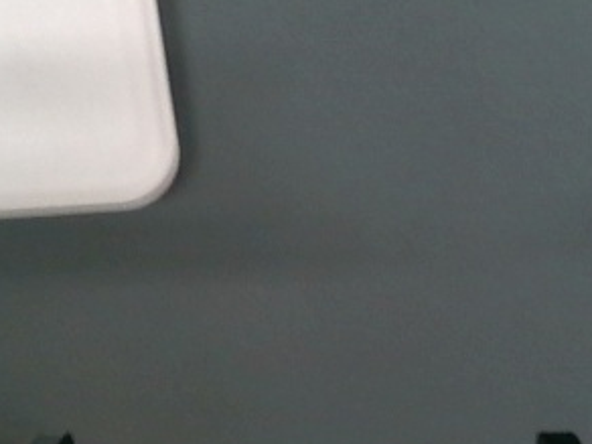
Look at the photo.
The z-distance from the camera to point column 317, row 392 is 48.8 cm.
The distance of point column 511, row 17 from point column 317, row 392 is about 25.1 cm.
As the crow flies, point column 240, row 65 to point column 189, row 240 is 10.6 cm.
